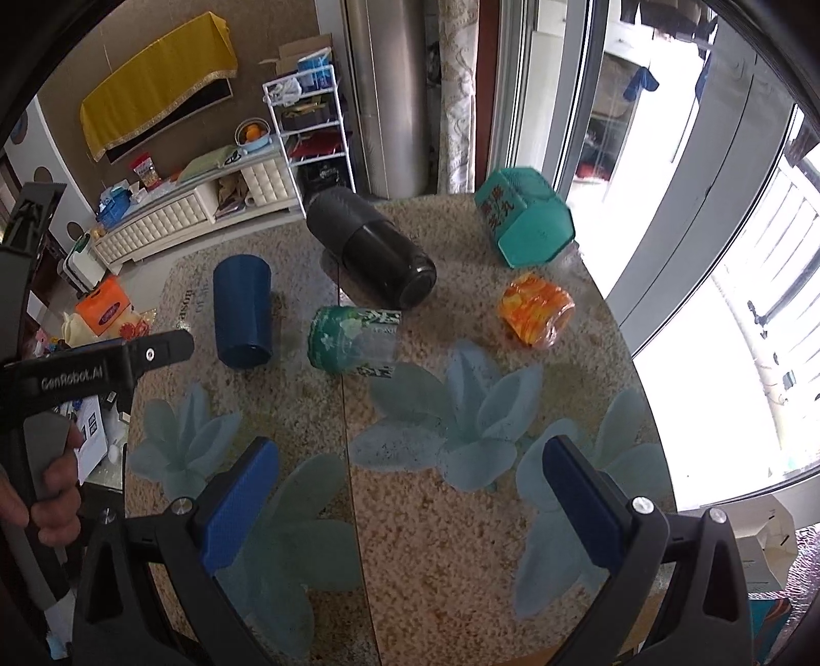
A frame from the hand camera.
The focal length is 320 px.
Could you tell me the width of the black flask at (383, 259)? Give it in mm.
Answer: 69 millimeters
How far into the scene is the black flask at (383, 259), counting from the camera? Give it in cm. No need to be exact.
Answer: 30 centimeters
